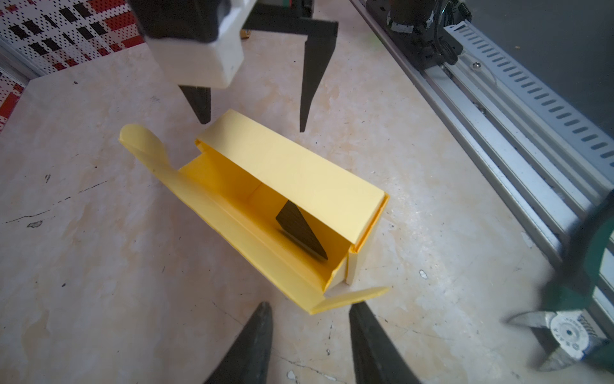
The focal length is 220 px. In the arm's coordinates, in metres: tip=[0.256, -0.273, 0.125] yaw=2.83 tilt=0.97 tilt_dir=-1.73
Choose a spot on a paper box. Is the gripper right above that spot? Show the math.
Paper box: pixel (299, 180)
Spot straight below the gripper: (338, 314)
Offset right in the image ≈ -0.010 m
Offset up in the image ≈ 0.073 m
Image right, in the arm's axes = (cos(yaw), sin(yaw)) = (cos(2.83), sin(2.83)) = (-0.952, 0.307)
Image up, in the arm's axes = (-sin(yaw), cos(yaw)) = (-0.307, -0.952)
Move = offset right × image right + offset up × image up = -0.010 × (-0.952, 0.307) + 0.073 × (-0.307, -0.952) = (-0.013, -0.073) m
New position = tip + move = (0.256, -0.273) + (-0.013, -0.073) = (0.243, -0.346) m
Distance to move = √((-0.013)² + (-0.073)²) = 0.074 m
Lined up (within 0.02 m)? 0.074 ≥ 0.02, so no
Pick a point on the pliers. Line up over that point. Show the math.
Pliers: pixel (564, 329)
Spot straight below the gripper: (338, 314)
Offset right in the image ≈ 0.168 m
Offset up in the image ≈ -0.011 m
Image right, in the arm's axes = (cos(yaw), sin(yaw)) = (cos(2.83), sin(2.83)) = (-0.952, 0.307)
Image up, in the arm's axes = (-sin(yaw), cos(yaw)) = (-0.307, -0.952)
Move = offset right × image right + offset up × image up = 0.168 × (-0.952, 0.307) + (-0.011) × (-0.307, -0.952) = (-0.157, 0.062) m
New position = tip + move = (0.256, -0.273) + (-0.157, 0.062) = (0.099, -0.211) m
Distance to move = √((-0.157)² + 0.062²) = 0.169 m
Lined up before the move (within 0.02 m)? 0.169 ≥ 0.02, so no
